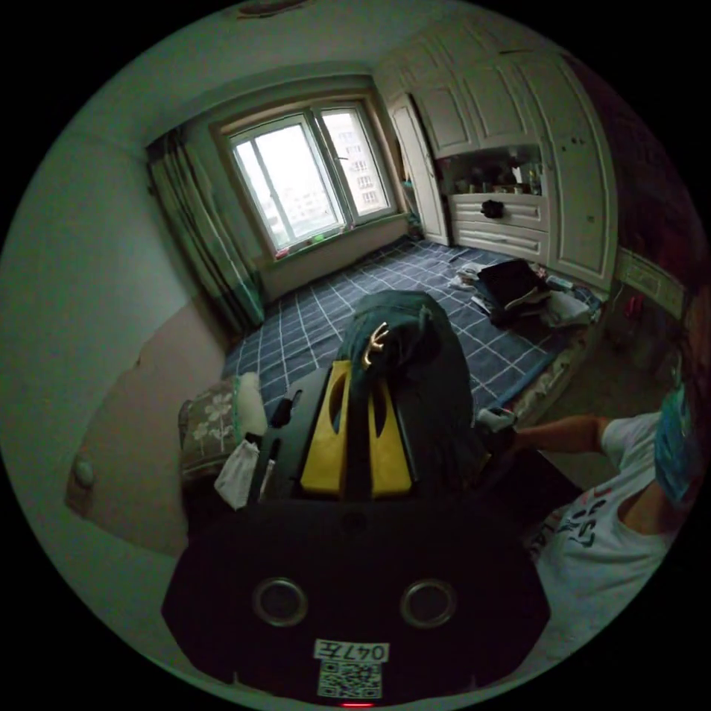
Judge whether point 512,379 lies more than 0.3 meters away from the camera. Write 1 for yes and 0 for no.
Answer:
1
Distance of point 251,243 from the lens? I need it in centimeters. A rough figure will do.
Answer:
180 centimeters
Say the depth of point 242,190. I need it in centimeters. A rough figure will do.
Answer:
150 centimeters
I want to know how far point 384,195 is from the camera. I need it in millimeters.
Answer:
2158 millimeters
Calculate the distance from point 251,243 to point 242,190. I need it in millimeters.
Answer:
564 millimeters
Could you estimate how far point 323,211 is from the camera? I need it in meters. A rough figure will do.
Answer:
2.15 meters
